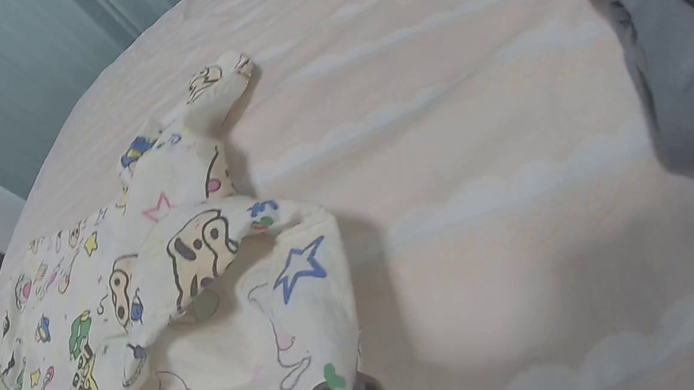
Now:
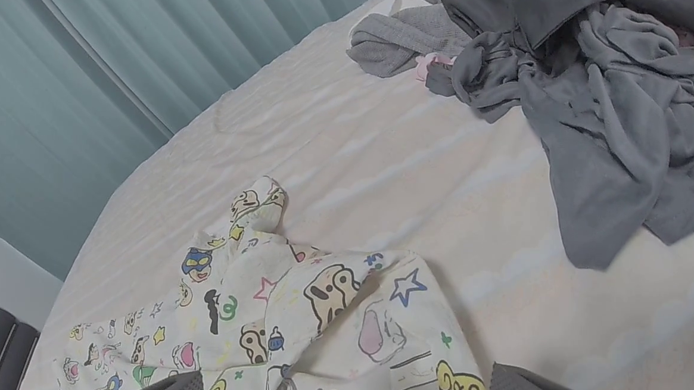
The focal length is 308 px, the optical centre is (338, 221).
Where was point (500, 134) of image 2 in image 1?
[552, 0]
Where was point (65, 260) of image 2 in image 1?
[28, 178]
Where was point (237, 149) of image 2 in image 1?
[207, 31]
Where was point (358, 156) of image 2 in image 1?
[357, 19]
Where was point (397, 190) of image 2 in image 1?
[411, 53]
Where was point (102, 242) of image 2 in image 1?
[61, 153]
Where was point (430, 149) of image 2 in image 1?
[456, 11]
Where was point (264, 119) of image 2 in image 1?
out of view
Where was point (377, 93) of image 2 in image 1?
out of view
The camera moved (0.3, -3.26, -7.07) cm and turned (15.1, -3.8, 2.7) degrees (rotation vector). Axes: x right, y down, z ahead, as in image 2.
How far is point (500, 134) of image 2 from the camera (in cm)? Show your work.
In image 1: (552, 0)
Lens distortion: too large to triangulate
Depth by eye ≈ 24.8 cm
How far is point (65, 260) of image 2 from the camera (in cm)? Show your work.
In image 1: (28, 178)
Lens distortion: too large to triangulate
Depth by eye ≈ 181.3 cm
